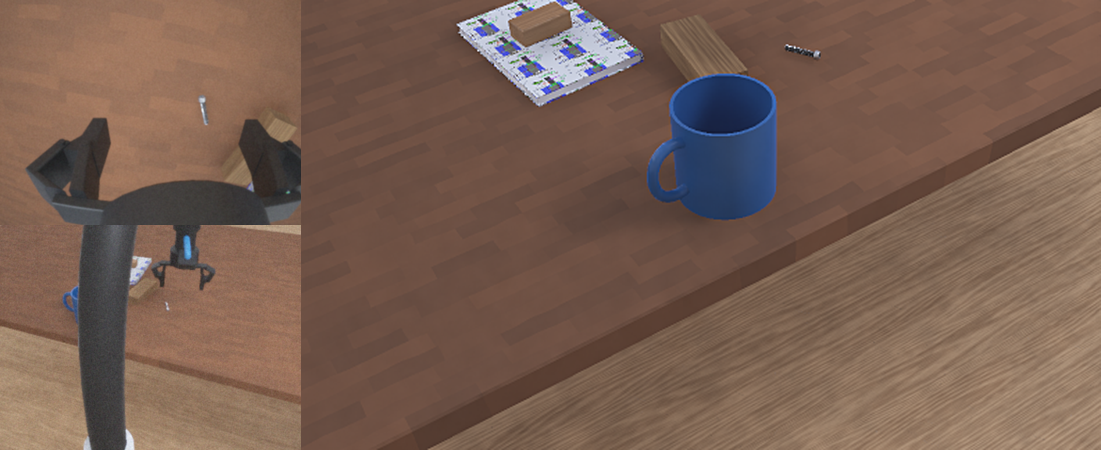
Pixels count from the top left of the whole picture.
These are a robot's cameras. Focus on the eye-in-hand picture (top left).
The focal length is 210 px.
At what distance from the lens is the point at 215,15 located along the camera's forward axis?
18.3cm

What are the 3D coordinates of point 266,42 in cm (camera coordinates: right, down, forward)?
(12.8, -7.7, 19.3)

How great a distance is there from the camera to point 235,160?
27.0 cm

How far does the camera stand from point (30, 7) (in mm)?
181

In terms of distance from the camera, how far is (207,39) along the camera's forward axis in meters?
0.20

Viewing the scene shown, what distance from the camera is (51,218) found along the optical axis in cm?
44.0

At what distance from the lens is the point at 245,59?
206 mm

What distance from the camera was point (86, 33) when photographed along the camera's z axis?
0.20 meters

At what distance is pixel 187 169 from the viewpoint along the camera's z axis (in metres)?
0.30

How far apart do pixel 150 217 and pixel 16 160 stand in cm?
37.1

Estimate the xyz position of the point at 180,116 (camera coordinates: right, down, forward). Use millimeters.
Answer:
(37, 5, 250)

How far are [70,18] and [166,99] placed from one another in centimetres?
14.2
